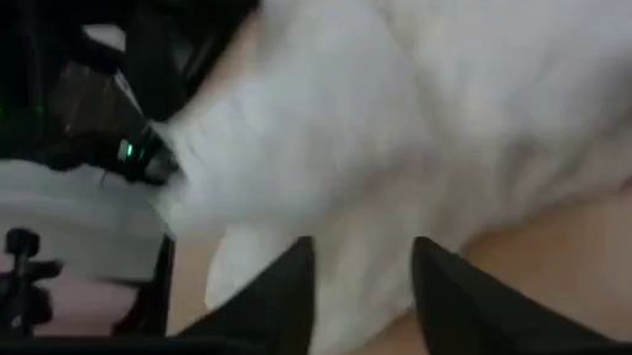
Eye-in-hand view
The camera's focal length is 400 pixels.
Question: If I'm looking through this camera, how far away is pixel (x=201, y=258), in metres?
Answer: That's 0.414 m.

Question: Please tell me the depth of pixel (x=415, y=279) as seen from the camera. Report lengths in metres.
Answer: 0.098 m or so.

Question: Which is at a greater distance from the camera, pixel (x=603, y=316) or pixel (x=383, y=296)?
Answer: It's pixel (x=383, y=296).

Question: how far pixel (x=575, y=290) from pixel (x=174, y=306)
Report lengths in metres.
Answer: It's about 0.401 m.

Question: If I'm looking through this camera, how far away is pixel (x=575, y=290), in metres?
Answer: 0.130 m or so.

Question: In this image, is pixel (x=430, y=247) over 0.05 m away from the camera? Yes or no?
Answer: Yes

